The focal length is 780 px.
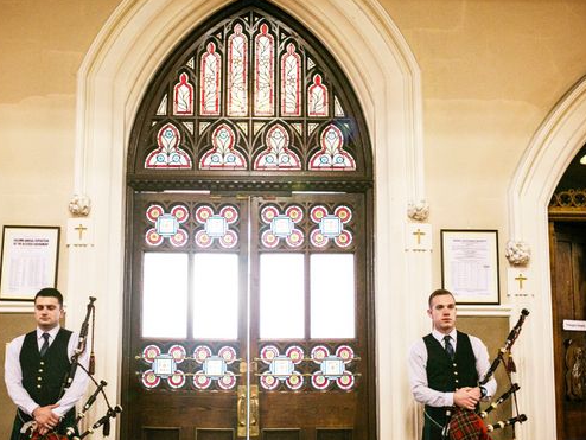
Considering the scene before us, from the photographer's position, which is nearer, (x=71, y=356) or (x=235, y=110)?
(x=71, y=356)

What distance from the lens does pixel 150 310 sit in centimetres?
503

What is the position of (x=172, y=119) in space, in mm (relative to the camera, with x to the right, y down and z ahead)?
(-812, -680, 5242)

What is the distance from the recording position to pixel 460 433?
406 centimetres

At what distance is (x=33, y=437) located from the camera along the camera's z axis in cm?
398

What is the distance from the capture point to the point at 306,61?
5.34 m

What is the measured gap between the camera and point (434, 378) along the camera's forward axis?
4209 mm

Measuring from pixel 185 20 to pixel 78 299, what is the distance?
194cm

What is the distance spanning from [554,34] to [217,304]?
2819mm

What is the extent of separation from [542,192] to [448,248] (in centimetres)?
70

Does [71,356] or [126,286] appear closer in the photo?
[71,356]

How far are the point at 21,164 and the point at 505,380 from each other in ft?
10.8

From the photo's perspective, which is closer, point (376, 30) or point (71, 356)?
point (71, 356)

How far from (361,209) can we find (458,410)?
62.6 inches

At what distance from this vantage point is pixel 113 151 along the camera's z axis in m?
4.94

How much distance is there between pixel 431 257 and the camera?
4.90 m

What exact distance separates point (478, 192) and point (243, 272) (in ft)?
5.20

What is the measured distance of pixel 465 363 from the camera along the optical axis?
4.25 meters

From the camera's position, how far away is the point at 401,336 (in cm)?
482

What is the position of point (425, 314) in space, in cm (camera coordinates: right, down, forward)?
(81, 58, 481)

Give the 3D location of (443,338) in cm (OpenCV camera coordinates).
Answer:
(82, 65, 430)
